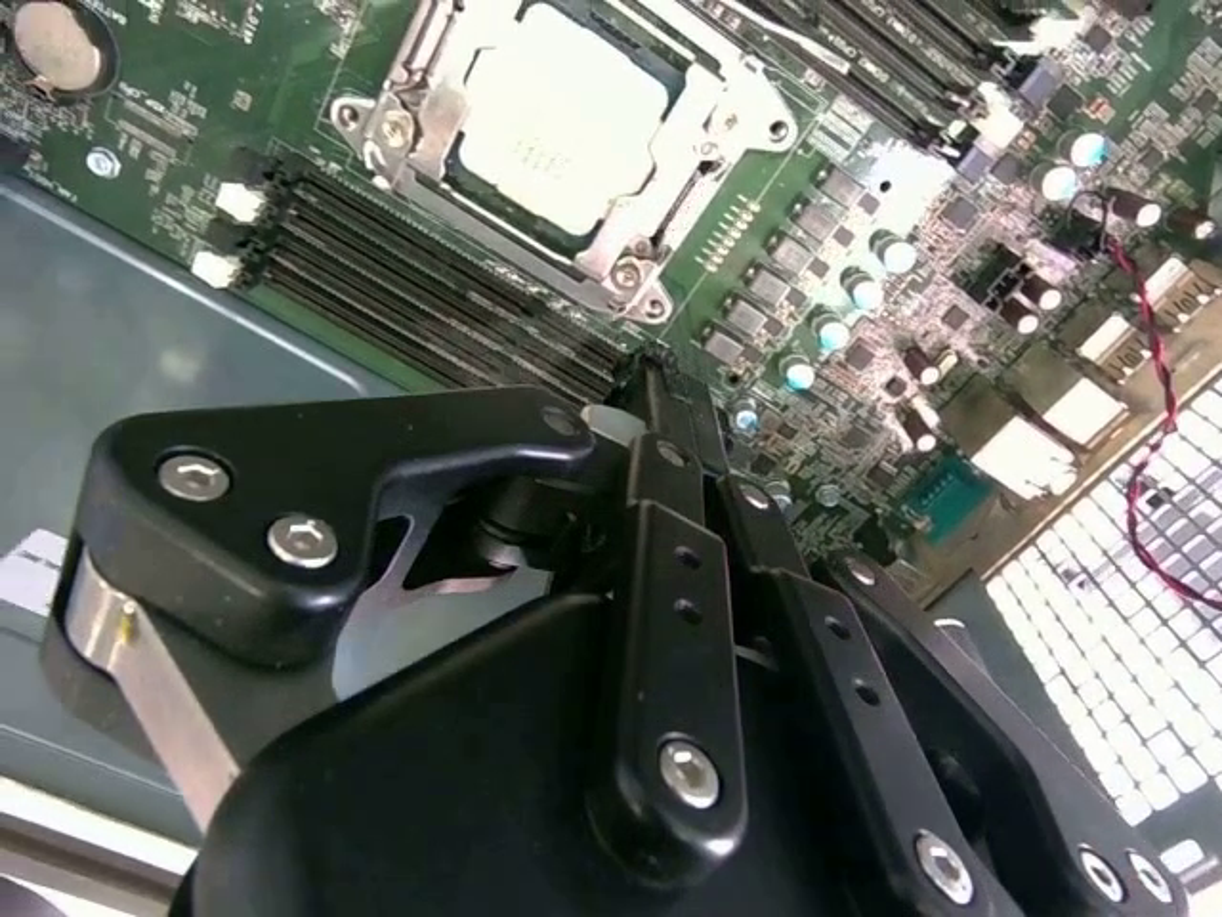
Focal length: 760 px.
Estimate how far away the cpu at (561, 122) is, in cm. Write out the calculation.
Real size ≈ 4.9 cm
Opposite edges: (474, 67), (646, 176)
Size in the image = √((646 − 474)² + (176 − 67)²) = 204 px
Distance from the camera = focal length × real size / size in the image = 760 × 4.9 / 204 = 18.3 cm
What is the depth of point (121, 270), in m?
0.210
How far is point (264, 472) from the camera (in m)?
0.080
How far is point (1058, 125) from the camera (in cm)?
18.9
